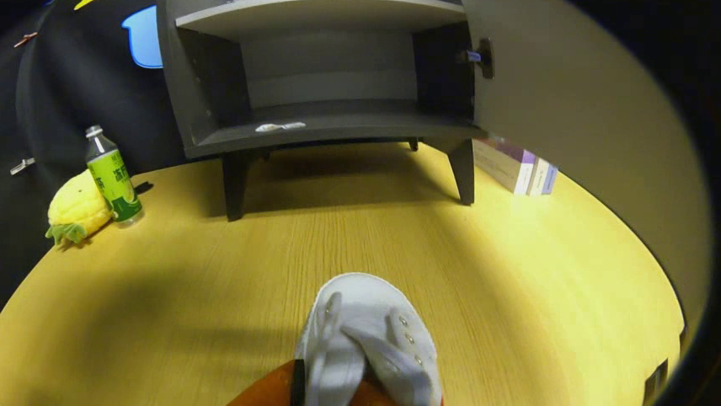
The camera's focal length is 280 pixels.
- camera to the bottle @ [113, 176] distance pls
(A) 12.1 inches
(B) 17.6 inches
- (A)
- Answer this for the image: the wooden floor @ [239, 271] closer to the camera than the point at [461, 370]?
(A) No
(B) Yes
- (A)
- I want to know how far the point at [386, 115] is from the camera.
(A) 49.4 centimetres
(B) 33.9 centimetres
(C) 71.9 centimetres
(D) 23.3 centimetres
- (B)
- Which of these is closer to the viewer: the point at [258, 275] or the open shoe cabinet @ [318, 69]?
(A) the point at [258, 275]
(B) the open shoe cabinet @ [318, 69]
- (A)
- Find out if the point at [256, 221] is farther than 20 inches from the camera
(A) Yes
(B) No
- (B)
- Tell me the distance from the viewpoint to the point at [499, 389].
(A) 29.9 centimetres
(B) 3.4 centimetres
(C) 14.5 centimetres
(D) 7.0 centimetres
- (C)
